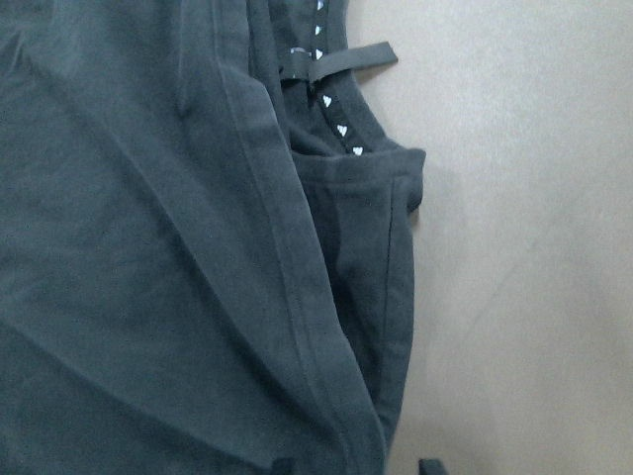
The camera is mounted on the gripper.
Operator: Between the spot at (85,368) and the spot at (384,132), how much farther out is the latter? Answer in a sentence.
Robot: Along the optical axis, the spot at (384,132) is offset behind the spot at (85,368) by 3.3 cm.
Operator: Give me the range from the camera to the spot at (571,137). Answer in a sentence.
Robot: From the viewpoint of this photo, the spot at (571,137) is 23.4 cm away.
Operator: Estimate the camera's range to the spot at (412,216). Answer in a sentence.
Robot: The spot at (412,216) appears at a camera distance of 23.7 cm.
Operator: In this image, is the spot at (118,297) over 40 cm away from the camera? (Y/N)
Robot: N
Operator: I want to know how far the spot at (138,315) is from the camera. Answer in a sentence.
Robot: Measured from the camera, the spot at (138,315) is 23.4 cm away.
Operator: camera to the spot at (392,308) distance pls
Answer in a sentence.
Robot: The spot at (392,308) has a depth from the camera of 21.1 cm.
